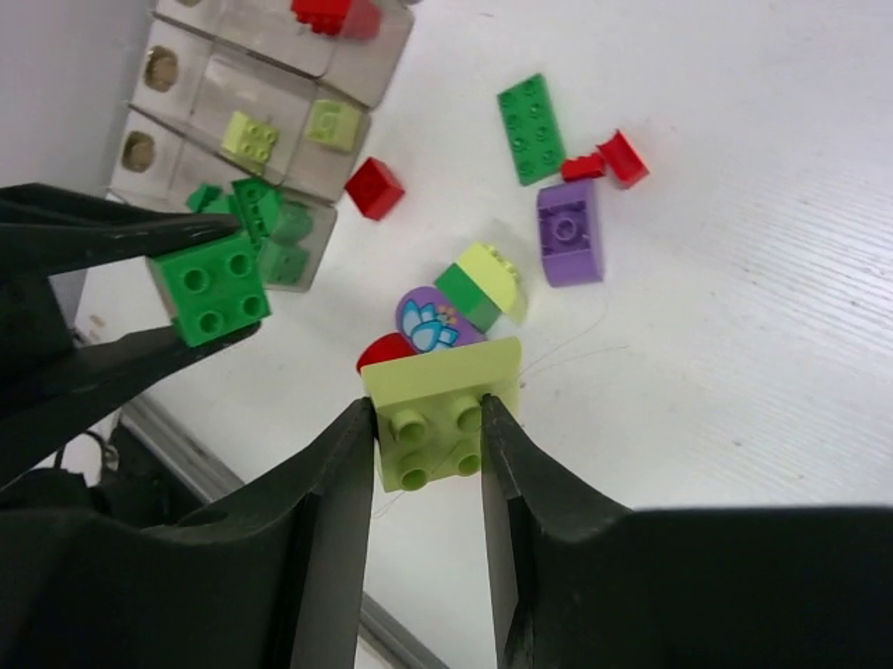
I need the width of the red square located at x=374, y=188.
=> About 3.7 centimeters
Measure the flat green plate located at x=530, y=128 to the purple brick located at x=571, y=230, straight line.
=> About 7.3 centimeters
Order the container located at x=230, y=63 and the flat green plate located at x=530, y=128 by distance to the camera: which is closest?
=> The flat green plate
